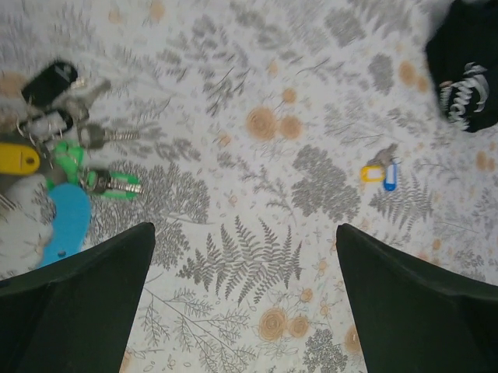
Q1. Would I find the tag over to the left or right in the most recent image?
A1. left

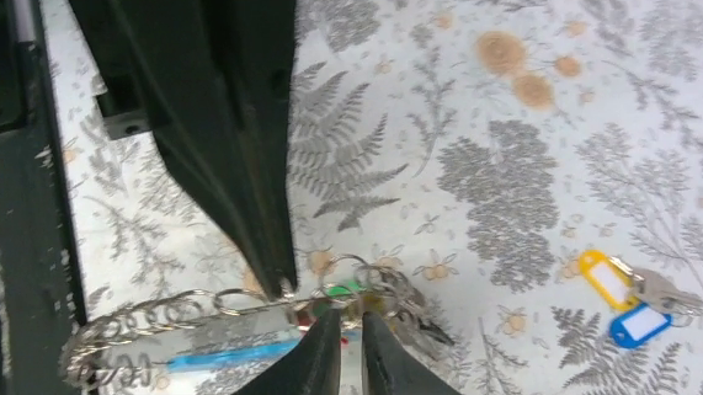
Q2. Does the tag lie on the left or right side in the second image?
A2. right

